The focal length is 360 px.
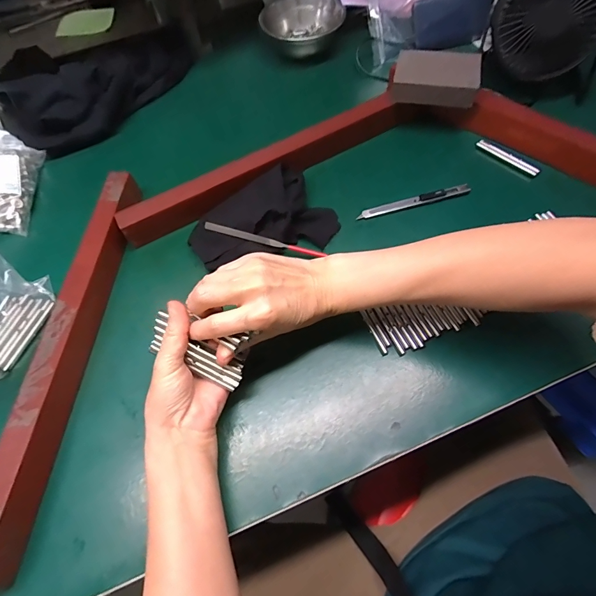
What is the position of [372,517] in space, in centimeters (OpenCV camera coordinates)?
(11.1, 32.4, 52.8)

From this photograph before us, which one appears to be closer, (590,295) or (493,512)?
(590,295)

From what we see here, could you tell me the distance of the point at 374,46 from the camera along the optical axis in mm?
539

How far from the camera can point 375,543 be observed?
0.450m

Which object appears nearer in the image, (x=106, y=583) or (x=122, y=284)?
(x=106, y=583)

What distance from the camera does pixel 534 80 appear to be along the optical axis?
45.8 centimetres

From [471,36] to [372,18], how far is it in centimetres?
16.5

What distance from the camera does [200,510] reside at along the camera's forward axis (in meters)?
0.259

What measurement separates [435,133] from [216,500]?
478mm

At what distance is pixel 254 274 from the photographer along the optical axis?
267 mm

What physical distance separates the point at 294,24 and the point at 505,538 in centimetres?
74.2

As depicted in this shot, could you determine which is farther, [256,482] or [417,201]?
[417,201]

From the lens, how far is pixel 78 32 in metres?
0.619

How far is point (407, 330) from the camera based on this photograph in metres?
0.339

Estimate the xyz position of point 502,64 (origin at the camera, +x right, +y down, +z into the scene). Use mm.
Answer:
(263, -301, 459)

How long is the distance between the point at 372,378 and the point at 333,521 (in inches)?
12.00

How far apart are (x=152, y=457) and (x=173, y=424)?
27 millimetres

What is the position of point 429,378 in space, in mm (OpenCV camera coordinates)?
(117, 72, 319)

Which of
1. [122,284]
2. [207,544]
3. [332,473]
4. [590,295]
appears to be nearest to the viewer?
[590,295]

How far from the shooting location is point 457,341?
33.4 cm

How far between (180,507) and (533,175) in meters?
0.493

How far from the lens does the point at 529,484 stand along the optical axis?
44.1cm

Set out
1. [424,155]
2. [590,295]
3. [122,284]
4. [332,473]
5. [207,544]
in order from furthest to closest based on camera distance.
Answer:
1. [424,155]
2. [122,284]
3. [332,473]
4. [207,544]
5. [590,295]
